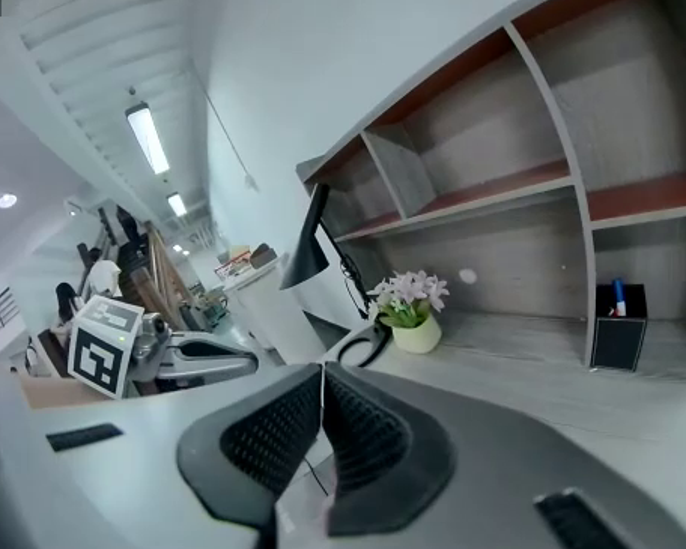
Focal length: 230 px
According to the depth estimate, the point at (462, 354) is fifty-one centimetres from the camera.
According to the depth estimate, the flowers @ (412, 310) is fifty-seven centimetres from the camera.
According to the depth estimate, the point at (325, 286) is one hundred fifty-eight centimetres from the camera.
